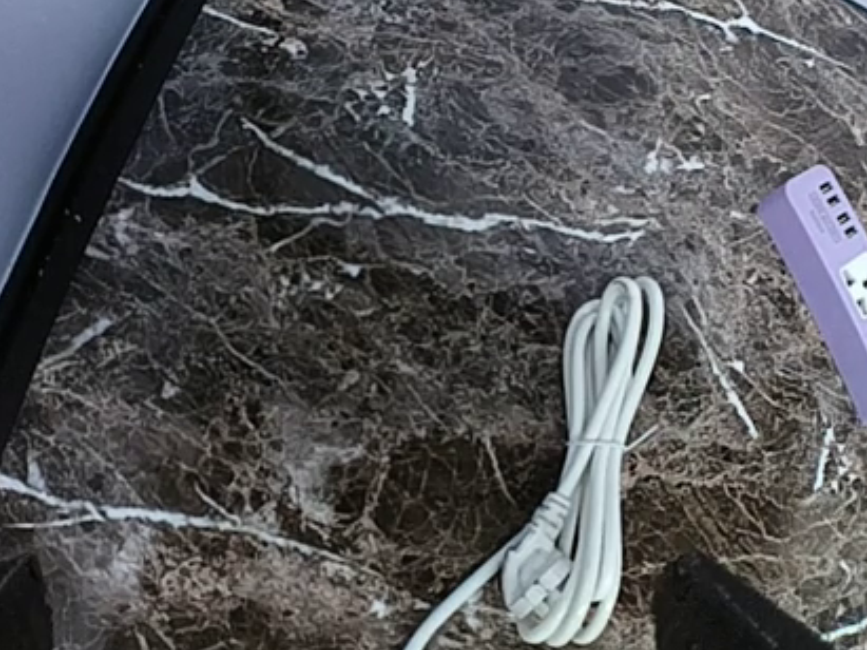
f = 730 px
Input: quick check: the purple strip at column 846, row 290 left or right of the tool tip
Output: Right
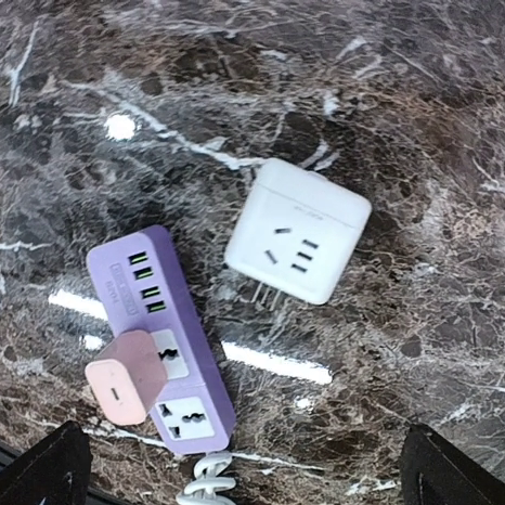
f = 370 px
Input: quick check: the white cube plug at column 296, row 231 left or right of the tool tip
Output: Right
